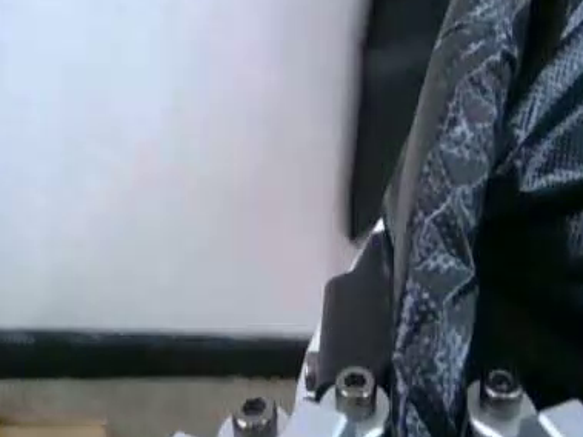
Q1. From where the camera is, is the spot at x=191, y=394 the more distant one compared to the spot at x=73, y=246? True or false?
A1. True

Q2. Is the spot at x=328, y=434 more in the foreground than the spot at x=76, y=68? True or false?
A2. True

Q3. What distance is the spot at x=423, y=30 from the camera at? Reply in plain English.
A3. The range from the camera to the spot at x=423, y=30 is 31.9 cm.

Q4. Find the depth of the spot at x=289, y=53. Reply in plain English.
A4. The spot at x=289, y=53 is at a depth of 37.3 cm.

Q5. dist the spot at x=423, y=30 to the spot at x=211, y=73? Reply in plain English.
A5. The real-world distance between the spot at x=423, y=30 and the spot at x=211, y=73 is approximately 15.6 cm.

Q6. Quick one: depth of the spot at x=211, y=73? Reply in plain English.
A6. The camera is separated from the spot at x=211, y=73 by 38.0 cm.

